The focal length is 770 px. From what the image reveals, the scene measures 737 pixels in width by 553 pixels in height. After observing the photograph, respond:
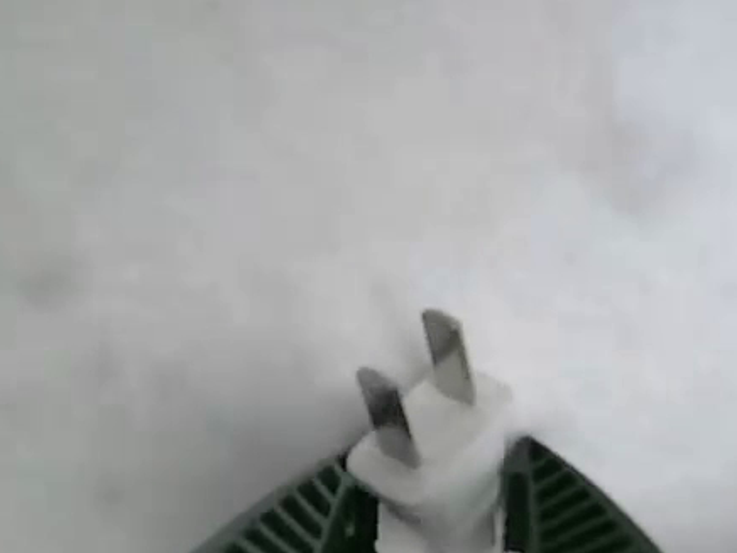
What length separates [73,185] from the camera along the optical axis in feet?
0.421

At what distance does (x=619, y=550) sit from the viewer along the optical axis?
0.310 feet

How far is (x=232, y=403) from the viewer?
140mm

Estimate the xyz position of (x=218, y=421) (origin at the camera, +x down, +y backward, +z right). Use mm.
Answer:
(27, -141, -27)

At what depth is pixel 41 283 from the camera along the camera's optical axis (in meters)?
0.133

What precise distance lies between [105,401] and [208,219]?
0.128ft

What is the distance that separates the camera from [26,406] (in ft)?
0.460

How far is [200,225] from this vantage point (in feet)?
0.427

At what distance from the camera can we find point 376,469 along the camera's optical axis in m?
0.114

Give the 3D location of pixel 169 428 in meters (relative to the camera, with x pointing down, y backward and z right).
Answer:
(0.028, -0.142, -0.036)

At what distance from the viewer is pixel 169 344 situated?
5.35 inches

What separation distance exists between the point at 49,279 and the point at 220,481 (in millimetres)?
47

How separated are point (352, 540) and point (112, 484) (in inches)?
2.35

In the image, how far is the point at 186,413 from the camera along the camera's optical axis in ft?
0.461

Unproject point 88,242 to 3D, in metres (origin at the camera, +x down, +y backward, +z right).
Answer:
(-0.006, -0.131, -0.046)
